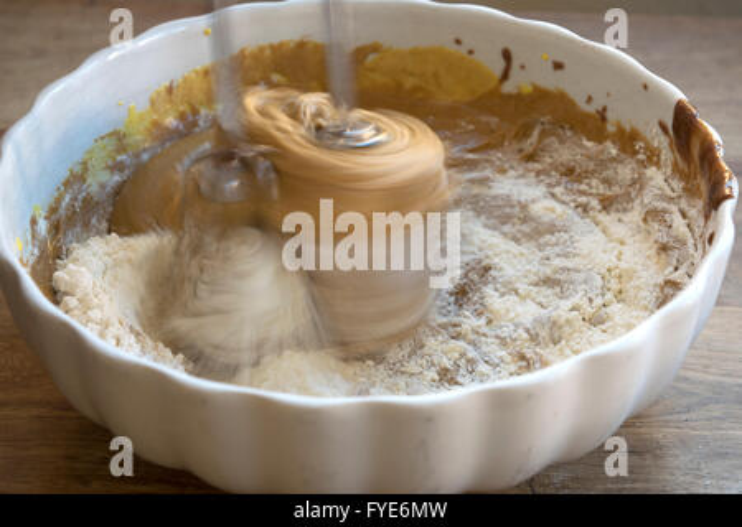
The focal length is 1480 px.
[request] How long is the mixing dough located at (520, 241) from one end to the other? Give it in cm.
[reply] About 20.0cm, I think.
